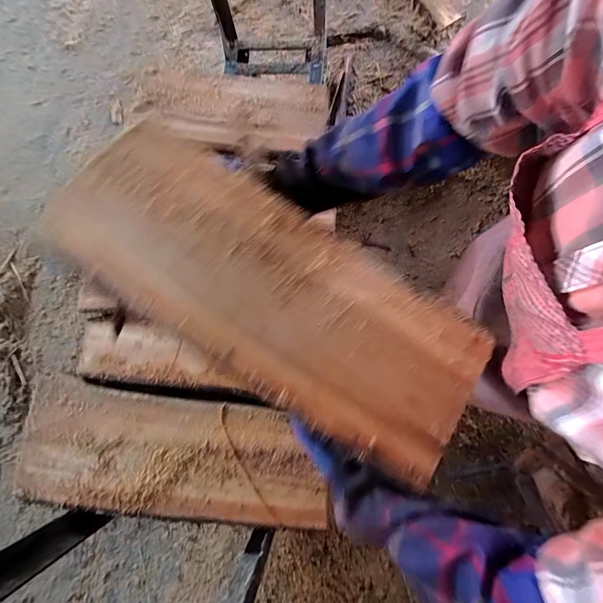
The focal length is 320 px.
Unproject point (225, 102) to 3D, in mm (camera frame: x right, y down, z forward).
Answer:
(-193, -502, 820)

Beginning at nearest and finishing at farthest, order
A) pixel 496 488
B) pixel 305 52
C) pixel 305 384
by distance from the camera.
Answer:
pixel 305 384 → pixel 496 488 → pixel 305 52

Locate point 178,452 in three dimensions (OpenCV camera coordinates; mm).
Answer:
(-256, 315, 675)

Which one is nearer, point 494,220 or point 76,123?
point 494,220

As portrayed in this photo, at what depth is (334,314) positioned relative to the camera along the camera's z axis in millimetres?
369

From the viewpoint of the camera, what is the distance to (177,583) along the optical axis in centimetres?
123.0

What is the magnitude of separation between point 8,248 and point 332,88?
1790 mm

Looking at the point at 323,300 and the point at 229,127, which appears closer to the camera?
the point at 323,300

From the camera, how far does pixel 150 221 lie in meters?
0.40

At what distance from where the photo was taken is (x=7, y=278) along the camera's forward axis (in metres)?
1.60

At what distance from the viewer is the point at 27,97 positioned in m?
1.79

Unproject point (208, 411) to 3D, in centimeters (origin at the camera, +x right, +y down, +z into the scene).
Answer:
(-19.7, 23.3, 68.8)

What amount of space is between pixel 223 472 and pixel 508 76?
73.5 centimetres

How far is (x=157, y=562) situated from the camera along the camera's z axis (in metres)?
1.25

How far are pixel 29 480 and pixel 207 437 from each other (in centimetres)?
39.4

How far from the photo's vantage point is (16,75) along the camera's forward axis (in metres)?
1.82

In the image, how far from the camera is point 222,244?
389 millimetres

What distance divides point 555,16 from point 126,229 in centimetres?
43.5

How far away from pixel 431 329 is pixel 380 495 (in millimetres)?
187

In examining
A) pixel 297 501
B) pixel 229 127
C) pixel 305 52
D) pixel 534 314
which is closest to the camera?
pixel 534 314

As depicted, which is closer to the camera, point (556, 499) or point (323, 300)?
point (323, 300)

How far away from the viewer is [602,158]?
20.4 cm

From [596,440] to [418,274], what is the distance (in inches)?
48.09
